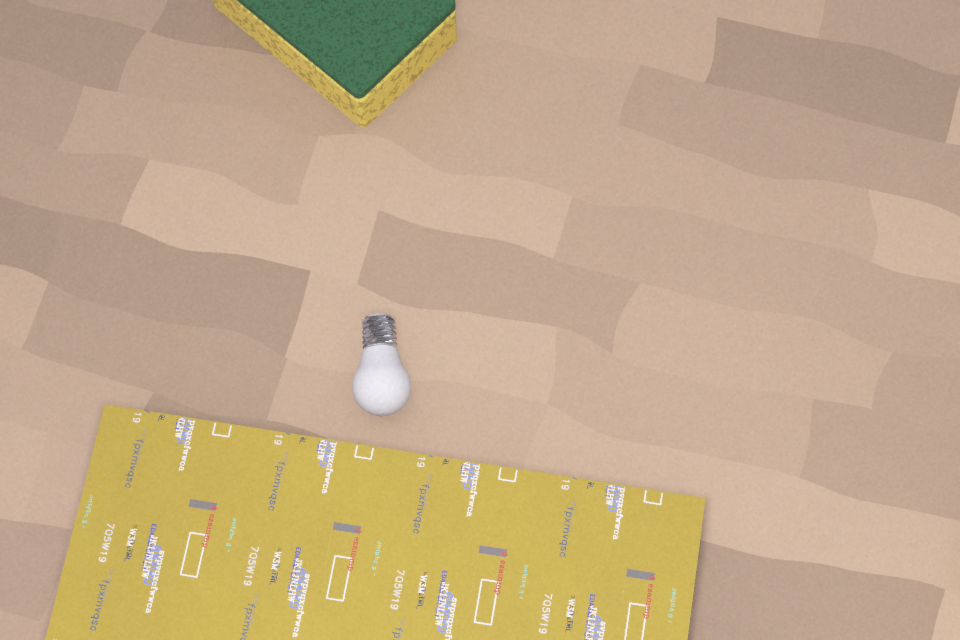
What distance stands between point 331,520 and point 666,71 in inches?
9.78

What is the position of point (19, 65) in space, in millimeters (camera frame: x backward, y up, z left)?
(-815, 110, 199)

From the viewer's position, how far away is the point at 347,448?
72.2cm

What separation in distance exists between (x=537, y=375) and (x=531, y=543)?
8.1 cm

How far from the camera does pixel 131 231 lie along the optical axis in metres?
0.786

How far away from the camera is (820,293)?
77.1 cm

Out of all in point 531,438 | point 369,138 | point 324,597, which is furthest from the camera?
point 369,138

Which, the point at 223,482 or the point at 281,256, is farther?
the point at 281,256

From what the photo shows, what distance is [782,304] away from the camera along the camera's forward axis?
0.770m

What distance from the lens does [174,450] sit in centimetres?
72.3

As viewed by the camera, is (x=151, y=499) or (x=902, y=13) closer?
(x=151, y=499)

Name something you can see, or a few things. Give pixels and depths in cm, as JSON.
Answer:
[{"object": "bulb", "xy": [380, 368], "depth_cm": 73.8}]

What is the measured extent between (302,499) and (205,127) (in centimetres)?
18.1

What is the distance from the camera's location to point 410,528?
71.0cm

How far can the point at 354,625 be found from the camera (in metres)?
0.697

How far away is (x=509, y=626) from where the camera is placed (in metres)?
0.696

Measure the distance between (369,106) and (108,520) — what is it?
0.204 meters

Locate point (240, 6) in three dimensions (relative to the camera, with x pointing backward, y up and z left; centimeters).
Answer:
(-79.6, 13.3, 10.1)
